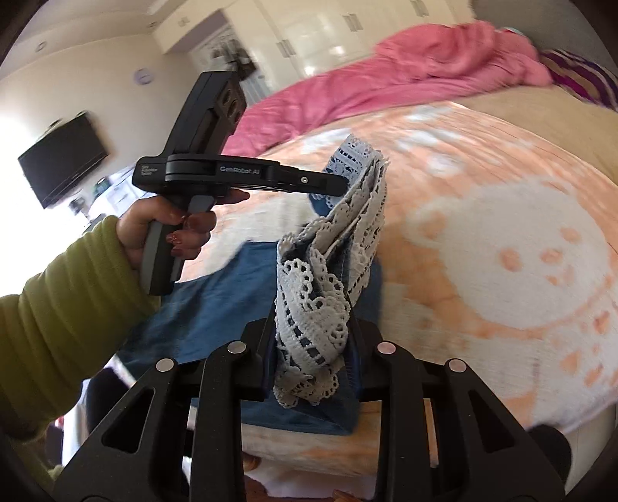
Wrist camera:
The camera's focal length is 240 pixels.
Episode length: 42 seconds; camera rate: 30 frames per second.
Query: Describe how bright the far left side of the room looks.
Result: Very bright, overexposed
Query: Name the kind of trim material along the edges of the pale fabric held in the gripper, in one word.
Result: Lace
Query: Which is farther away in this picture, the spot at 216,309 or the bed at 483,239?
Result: Of the spot at 216,309 and the bed at 483,239, the one sitting further away is the spot at 216,309.
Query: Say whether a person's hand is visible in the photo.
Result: Yes, on the left.
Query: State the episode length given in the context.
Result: The episode length is 42 seconds.
